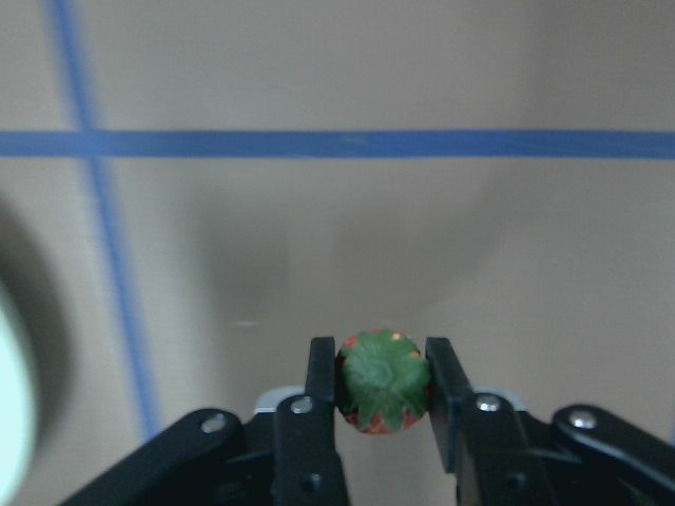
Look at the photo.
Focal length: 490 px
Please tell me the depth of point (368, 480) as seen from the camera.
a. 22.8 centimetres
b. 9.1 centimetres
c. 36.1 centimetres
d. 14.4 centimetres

a.

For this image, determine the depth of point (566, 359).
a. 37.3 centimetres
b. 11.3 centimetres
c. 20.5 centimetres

c.

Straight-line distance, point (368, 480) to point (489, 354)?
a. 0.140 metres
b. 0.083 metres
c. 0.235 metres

b.

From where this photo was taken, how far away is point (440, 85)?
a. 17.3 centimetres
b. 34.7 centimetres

a.

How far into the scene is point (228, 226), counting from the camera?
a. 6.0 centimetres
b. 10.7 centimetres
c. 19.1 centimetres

c.

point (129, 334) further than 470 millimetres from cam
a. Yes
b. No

b.

